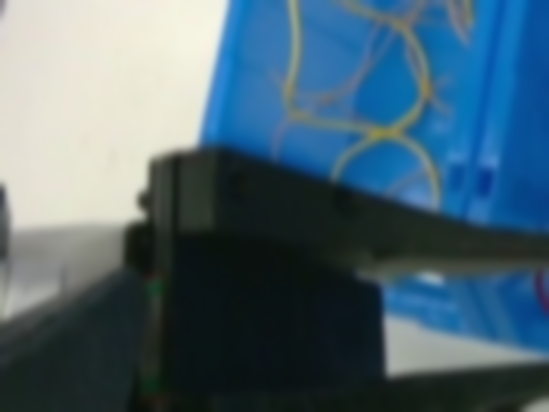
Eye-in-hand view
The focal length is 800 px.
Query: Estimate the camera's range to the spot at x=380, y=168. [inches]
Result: 18.2 in
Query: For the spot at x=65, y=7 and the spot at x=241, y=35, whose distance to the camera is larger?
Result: the spot at x=65, y=7
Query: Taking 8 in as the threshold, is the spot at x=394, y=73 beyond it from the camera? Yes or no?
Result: yes
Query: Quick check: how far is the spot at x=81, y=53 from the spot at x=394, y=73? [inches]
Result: 11.6 in
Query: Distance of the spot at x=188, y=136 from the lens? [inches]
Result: 22.4 in
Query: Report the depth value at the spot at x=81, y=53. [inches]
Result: 25.8 in
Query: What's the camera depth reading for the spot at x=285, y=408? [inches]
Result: 7.7 in
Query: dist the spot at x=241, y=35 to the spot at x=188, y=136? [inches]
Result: 6.8 in
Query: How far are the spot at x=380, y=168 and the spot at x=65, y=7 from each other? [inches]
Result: 13.6 in
